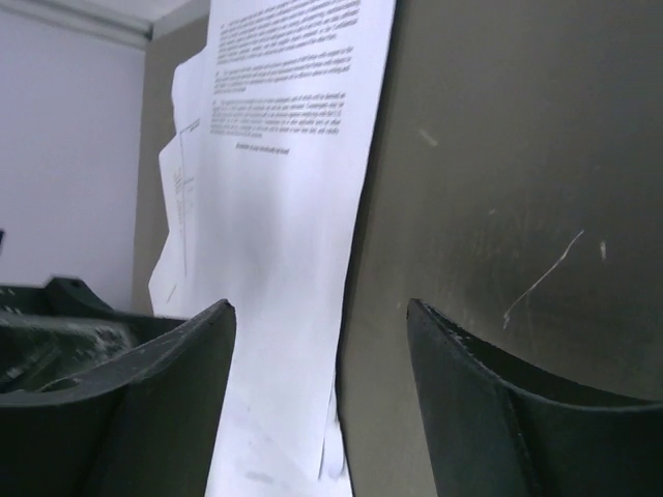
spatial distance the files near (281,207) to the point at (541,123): 15.3cm
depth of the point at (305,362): 23.2cm
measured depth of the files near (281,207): 24.8cm
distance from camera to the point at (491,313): 14.7cm
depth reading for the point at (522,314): 13.8cm
